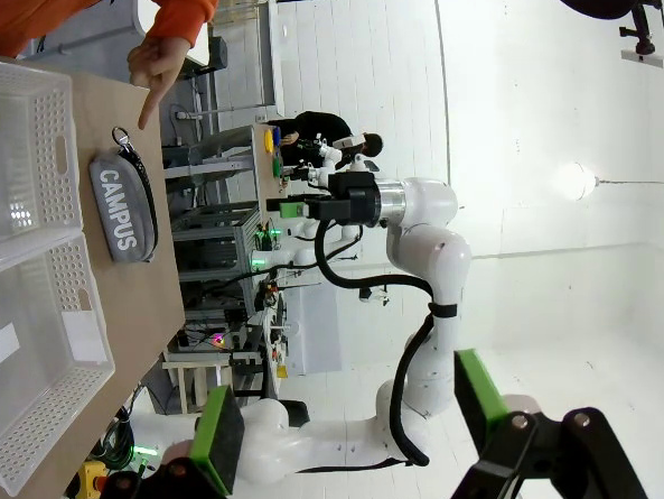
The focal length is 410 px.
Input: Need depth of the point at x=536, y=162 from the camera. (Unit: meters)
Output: 3.70
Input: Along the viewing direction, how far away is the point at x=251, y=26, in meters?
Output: 3.37
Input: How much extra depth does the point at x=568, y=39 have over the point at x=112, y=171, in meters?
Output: 2.71
